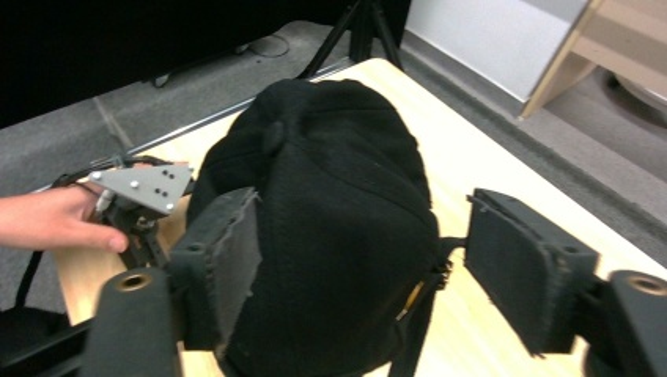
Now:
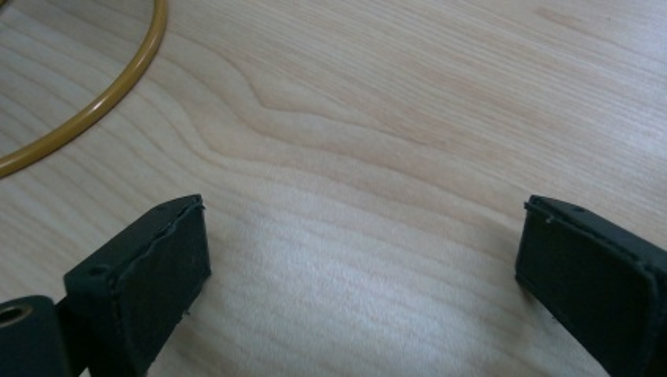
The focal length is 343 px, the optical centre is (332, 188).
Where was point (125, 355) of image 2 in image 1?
on the gripper
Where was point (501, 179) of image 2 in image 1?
out of view
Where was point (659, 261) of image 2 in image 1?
on the gripper
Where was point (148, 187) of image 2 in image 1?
out of view
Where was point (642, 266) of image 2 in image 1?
on the gripper
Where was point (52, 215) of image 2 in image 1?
out of view
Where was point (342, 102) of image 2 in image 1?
out of view
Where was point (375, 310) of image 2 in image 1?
out of view
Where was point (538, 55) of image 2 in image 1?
out of view
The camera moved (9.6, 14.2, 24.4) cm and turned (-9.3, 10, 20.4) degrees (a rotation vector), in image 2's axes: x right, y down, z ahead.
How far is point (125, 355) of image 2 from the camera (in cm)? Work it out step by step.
Same point in image 1: it moves with the camera, so can't triangulate
Depth ≈ 5.7 cm
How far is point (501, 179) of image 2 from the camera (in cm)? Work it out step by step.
Same point in image 1: out of view, so can't triangulate
Depth ≈ 11.1 cm
